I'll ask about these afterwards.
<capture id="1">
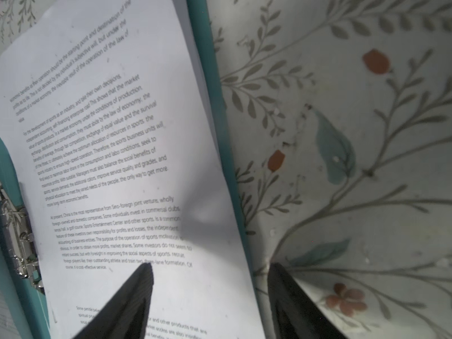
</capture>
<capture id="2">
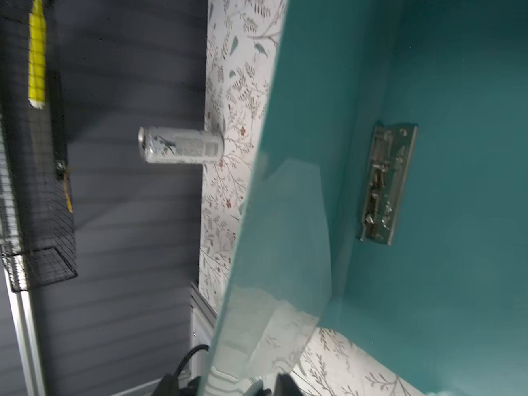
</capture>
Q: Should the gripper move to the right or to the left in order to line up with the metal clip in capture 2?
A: Right.
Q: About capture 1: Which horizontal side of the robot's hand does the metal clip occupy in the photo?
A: Left.
